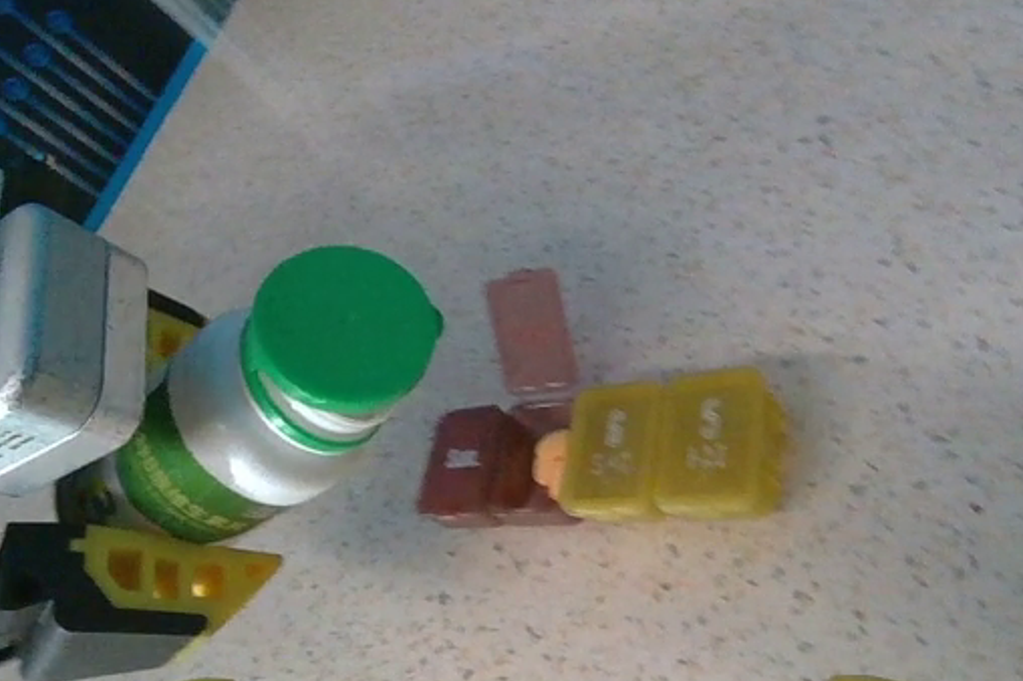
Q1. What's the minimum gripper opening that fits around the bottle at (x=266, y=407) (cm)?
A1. 4.7

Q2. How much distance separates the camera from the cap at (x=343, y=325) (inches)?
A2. 6.6

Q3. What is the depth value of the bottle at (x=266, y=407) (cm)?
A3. 17.1

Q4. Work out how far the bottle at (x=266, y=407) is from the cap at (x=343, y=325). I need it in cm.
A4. 2.5

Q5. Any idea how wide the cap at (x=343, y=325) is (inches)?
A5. 1.5

